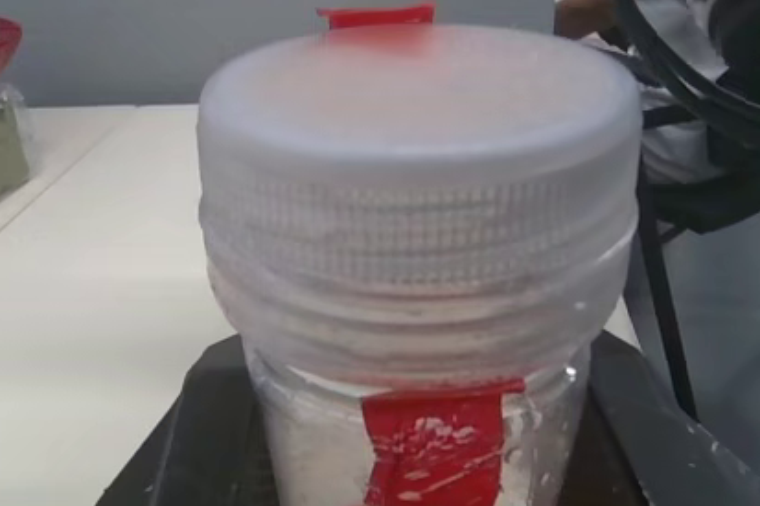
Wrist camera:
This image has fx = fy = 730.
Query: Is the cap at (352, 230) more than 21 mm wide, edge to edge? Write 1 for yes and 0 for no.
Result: 1
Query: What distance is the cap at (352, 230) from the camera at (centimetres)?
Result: 5.3 cm
